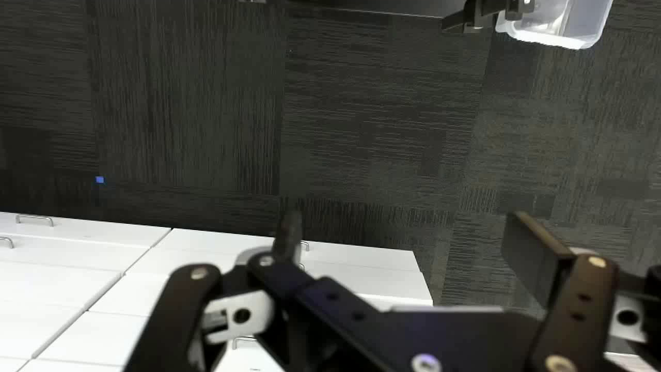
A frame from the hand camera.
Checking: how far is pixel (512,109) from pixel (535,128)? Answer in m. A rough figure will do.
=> 0.1
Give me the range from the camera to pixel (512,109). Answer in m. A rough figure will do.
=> 1.2
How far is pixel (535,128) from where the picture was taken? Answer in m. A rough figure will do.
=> 1.2
